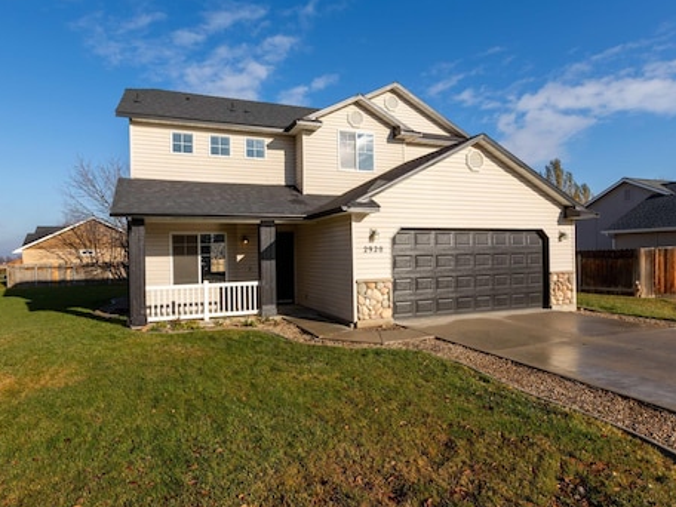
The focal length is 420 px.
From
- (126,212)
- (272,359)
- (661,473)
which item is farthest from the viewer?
(126,212)

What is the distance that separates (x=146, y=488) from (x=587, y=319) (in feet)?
36.5

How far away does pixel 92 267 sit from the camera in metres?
27.7

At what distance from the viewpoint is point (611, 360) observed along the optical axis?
23.2 ft

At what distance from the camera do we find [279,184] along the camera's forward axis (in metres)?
14.1

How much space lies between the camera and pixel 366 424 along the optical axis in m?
4.57

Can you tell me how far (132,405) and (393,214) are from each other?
290 inches

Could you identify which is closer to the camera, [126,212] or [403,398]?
[403,398]

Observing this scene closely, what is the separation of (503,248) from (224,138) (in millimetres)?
9290

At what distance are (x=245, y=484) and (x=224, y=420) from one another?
136cm

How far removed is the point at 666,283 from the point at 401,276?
13.2 metres

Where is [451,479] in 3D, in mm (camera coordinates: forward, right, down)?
(3528, 936, 1881)

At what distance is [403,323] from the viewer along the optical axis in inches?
415

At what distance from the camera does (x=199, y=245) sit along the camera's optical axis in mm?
13281

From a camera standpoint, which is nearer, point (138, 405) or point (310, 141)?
point (138, 405)

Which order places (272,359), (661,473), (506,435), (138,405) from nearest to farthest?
(661,473)
(506,435)
(138,405)
(272,359)

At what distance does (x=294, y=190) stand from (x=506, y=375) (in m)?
9.38

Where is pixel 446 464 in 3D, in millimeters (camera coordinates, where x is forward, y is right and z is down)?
(3756, 957, 1871)

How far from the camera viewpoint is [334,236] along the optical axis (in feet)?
36.6

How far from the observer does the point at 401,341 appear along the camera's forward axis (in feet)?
28.3

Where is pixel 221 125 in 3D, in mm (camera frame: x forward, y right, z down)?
(13230, -3734, -4091)

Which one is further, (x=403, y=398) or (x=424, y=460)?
(x=403, y=398)

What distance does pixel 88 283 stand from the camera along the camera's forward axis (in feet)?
95.1
